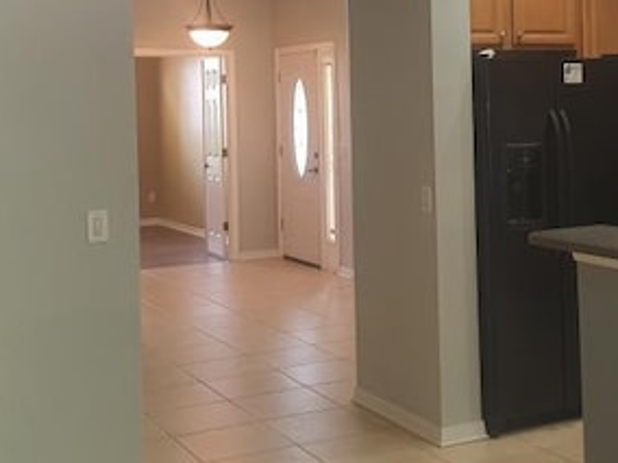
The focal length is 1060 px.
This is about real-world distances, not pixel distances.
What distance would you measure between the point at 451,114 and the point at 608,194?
0.89m

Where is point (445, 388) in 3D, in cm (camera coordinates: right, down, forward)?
(60, 69, 474)

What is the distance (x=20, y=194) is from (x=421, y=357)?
1954 millimetres

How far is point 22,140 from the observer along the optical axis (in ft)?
12.7

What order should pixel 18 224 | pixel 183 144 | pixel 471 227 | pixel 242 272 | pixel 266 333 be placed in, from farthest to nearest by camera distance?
pixel 183 144, pixel 242 272, pixel 266 333, pixel 471 227, pixel 18 224

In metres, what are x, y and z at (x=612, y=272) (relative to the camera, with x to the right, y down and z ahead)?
(1.02, 0.14, 3.52)

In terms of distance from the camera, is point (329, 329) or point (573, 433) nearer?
point (573, 433)

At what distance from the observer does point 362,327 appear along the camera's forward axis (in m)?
5.37

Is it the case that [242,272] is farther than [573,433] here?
Yes

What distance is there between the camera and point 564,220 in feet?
15.7

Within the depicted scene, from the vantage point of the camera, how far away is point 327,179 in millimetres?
9605

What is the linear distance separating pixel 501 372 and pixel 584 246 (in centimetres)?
136

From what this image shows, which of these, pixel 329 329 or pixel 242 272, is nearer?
pixel 329 329

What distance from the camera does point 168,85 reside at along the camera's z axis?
13.4 m

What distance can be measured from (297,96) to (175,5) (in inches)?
56.3

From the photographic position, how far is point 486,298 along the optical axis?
4.73 m

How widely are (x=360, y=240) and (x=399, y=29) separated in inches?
43.8

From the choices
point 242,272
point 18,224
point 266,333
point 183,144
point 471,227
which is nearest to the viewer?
point 18,224

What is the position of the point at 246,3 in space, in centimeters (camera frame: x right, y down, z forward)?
(-61, -224, 1030)

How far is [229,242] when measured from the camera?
1065cm

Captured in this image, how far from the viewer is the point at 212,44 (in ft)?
31.2

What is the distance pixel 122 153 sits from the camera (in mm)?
4027

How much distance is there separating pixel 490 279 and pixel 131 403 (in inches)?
64.0
